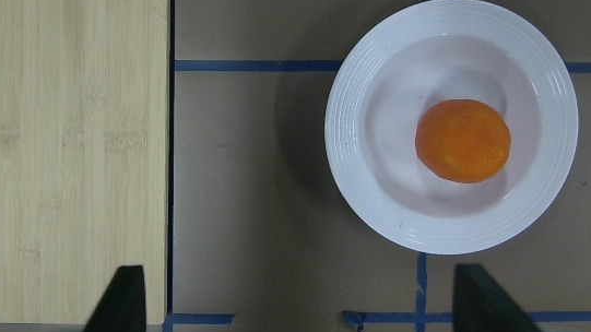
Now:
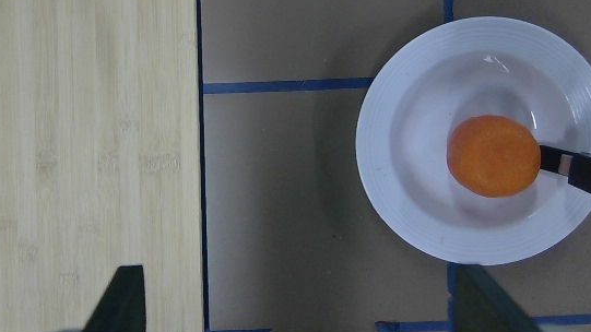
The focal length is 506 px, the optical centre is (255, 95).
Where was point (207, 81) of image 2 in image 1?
[178, 57]
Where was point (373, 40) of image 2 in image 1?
[352, 22]
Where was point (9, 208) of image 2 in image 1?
out of view
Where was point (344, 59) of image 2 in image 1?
[322, 40]
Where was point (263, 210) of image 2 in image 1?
[232, 192]
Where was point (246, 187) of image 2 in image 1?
[215, 168]
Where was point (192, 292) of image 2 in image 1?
[155, 273]
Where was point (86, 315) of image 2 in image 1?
[46, 292]
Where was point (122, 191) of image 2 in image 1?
[87, 168]
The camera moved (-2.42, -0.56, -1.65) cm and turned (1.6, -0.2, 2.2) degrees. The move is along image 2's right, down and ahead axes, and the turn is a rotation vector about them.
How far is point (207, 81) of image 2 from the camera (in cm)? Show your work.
Match in image 1: (178, 57)
Lens distortion: small
Corrected for the turn = (178, 57) rotated by (-1.6, 0.2, -2.2) degrees = (179, 74)
Parallax in x = 179 - 207 = -28 px
Pixels from centre = 179 - 255 = -76 px
Depth = (focal length * move right - pixels from centre * move ahead) / parallax = (506 * (-2.42) - (-76) * (-1.65)) / (-28) = (-1224.52 - 125.4) / (-28) = -1349.92 / (-28) = 48.2 cm
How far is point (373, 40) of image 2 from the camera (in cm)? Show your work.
Match in image 1: (352, 22)
Lens distortion: small
Corrected for the turn = (352, 22) rotated by (-1.6, 0.2, -2.2) degrees = (351, 33)
Parallax in x = 351 - 373 = -22 px
Pixels from centre = 351 - 255 = 96 px
Depth = (focal length * move right - pixels from centre * move ahead) / parallax = (506 * (-2.42) - 96 * (-1.65)) / (-22) = (-1224.52 - (-158.4)) / (-22) = -1066.12 / (-22) = 48.5 cm
